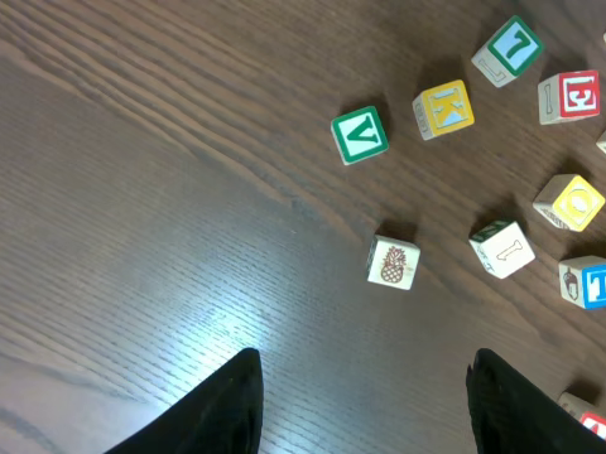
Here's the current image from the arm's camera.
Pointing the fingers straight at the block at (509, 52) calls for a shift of 9.8 centimeters to the right and 5.8 centimeters up.
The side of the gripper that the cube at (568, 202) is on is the right.
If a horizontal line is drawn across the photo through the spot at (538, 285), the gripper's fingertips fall below it.
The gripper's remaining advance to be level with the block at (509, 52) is 22.4 centimeters.
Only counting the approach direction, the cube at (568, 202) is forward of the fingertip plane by 19.3 centimeters.
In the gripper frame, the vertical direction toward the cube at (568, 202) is down.
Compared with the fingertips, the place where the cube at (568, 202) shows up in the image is higher.
